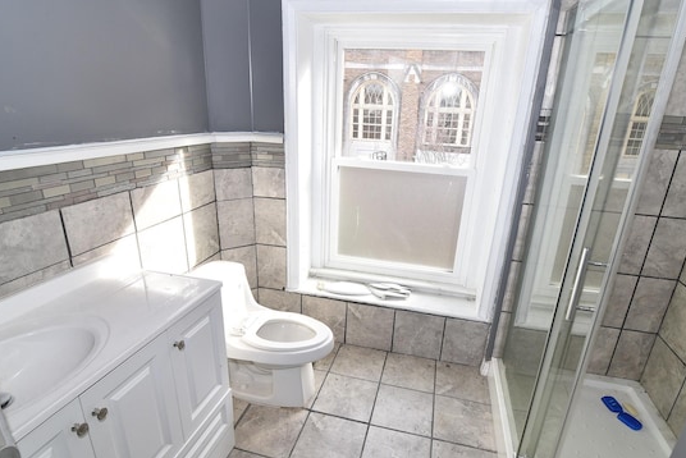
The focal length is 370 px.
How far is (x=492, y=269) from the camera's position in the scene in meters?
1.93

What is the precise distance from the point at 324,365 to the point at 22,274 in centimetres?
147

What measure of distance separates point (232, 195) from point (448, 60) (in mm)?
1351

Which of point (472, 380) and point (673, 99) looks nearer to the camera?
point (673, 99)

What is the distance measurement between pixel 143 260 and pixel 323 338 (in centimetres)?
86

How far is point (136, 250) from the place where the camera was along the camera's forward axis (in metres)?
1.57

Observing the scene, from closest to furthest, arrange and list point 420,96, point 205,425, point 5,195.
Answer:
point 5,195 < point 205,425 < point 420,96

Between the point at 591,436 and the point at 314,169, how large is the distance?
6.47 feet

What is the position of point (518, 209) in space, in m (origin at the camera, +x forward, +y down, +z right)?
(1.80, -0.09, 0.87)

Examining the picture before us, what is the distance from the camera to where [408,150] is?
2.15 m

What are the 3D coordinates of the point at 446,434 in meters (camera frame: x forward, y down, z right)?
(1.71, 0.98, 0.49)

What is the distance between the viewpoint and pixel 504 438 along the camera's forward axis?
1600 millimetres

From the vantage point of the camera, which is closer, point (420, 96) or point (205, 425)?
point (205, 425)

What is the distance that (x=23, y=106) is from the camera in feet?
3.70

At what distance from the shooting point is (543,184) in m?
1.68

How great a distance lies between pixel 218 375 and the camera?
1494 mm

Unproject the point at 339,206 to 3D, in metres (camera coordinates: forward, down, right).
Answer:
(2.38, -0.14, -0.01)

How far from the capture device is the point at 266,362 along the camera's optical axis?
1.67 metres

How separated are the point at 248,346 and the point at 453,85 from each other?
1670 millimetres

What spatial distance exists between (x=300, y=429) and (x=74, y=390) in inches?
43.2

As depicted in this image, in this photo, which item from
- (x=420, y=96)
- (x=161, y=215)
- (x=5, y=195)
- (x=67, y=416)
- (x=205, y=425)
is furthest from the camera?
(x=420, y=96)

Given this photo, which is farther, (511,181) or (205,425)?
(511,181)

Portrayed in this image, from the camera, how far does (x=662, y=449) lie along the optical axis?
1579mm
